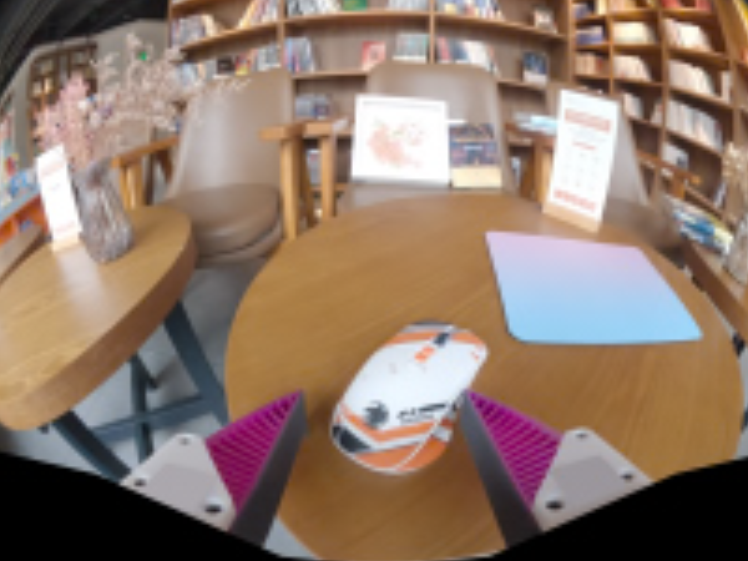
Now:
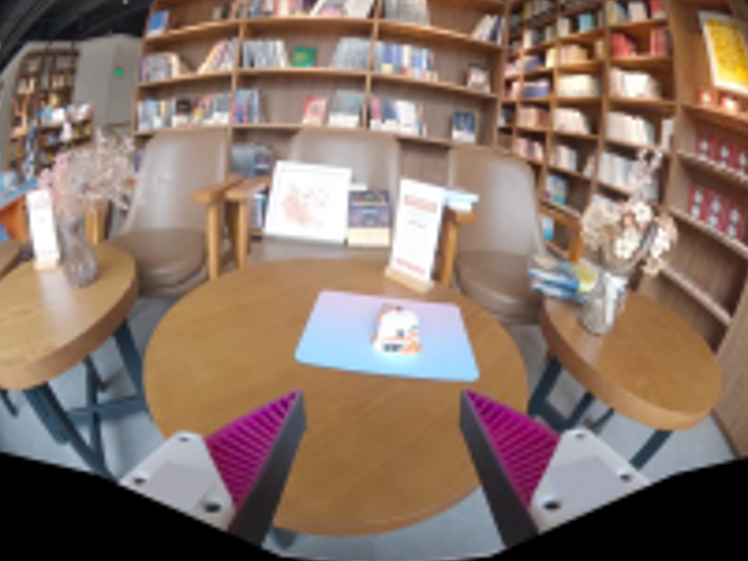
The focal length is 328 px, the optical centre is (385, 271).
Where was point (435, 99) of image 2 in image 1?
[501, 40]
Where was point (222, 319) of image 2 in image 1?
[356, 281]
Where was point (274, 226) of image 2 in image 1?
[362, 168]
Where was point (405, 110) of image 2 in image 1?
[475, 50]
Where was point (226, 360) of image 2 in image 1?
hidden
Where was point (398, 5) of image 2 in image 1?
out of view
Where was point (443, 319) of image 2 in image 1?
[634, 264]
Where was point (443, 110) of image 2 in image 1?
[510, 51]
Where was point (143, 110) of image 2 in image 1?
[179, 75]
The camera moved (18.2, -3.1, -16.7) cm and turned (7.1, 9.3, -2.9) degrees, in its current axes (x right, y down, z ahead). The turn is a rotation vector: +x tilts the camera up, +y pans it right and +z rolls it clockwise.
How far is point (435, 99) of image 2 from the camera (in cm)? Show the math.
Match in image 1: (501, 40)
Lens distortion: too large to triangulate
Depth by eye ~ 206.5 cm
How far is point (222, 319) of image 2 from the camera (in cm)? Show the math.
Match in image 1: (356, 281)
Lens distortion: too large to triangulate
Depth by eye ~ 48.3 cm
